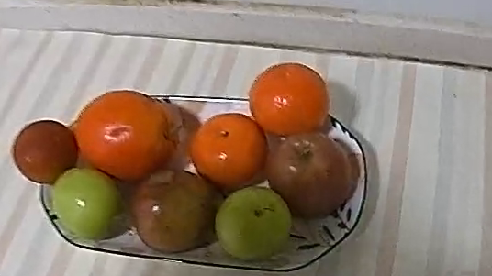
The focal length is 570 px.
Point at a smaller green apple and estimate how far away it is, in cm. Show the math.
Location: (85, 196)
Edges: (86, 168), (86, 239)
Size in pixels = 239 - 168 = 71 px
Real size ≈ 5.5 cm
Depth = focal length · real size / size in pixels = 570 · 5.5 / 71 = 44.2 cm
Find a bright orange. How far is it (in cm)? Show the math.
Location: (228, 147)
Edges: (193, 163), (266, 139)
Size in pixels = √((266 - 193)² + (163 - 139)²) = 77 px
Real size ≈ 6.0 cm
Depth = focal length · real size / size in pixels = 570 · 6.0 / 77 = 44.4 cm
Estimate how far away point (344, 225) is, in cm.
41.6
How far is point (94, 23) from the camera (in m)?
0.61
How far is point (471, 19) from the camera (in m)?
0.48
